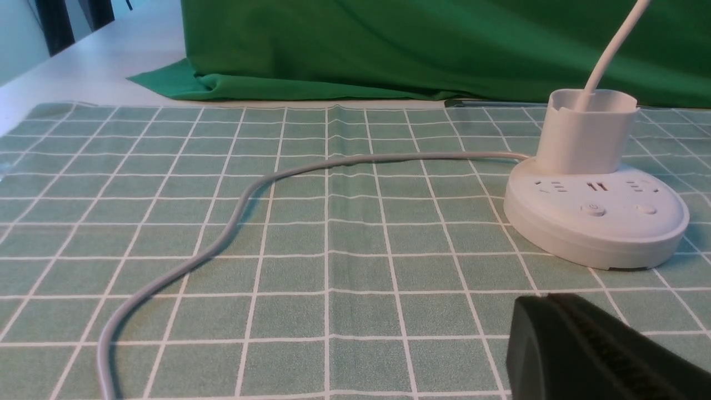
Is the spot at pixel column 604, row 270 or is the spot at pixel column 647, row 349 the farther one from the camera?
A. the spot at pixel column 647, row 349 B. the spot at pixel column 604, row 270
B.
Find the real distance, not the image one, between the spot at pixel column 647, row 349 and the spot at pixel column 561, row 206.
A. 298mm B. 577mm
A.
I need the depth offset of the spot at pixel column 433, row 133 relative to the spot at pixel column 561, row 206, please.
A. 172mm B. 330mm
A.
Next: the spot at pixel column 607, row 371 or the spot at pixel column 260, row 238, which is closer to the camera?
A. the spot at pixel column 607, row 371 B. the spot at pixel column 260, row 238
A.
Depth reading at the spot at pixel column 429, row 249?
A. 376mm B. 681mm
A.
